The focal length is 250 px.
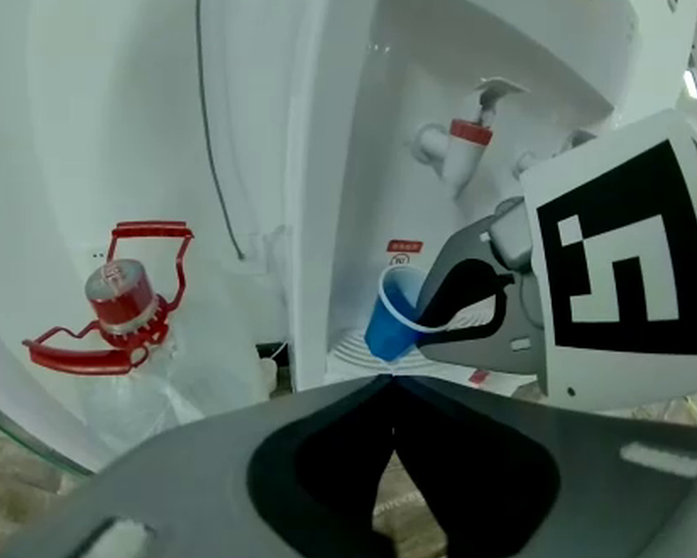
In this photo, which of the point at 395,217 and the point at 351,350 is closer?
the point at 395,217

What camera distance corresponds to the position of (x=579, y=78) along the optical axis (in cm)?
10.8

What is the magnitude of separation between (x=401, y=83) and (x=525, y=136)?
0.124 m

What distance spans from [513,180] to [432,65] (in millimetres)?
135

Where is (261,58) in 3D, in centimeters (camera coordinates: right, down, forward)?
(-12.4, -28.3, 26.1)

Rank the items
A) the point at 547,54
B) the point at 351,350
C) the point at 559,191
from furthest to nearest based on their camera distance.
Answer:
the point at 351,350 > the point at 547,54 > the point at 559,191

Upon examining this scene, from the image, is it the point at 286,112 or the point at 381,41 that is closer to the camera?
the point at 381,41

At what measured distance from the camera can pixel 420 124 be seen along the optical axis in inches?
5.90

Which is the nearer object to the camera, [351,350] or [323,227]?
[323,227]

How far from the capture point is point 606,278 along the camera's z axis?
0.052 m

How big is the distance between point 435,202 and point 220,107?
1.037 feet

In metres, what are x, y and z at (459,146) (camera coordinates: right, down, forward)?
(0.060, -0.073, 0.121)

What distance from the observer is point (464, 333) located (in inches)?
6.03

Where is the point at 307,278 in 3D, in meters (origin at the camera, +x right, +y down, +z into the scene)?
(-0.029, 0.000, 0.178)

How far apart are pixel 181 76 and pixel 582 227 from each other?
42.9 cm

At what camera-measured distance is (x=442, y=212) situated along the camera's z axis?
20.2 centimetres

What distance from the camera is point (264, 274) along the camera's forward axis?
1.615ft

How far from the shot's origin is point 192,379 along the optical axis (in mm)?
233

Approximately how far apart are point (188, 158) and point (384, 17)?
0.345m

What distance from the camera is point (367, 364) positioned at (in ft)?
0.823

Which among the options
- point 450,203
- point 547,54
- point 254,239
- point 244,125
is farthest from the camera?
point 254,239

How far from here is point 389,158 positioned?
0.163 m

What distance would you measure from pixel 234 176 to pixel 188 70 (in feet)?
0.535
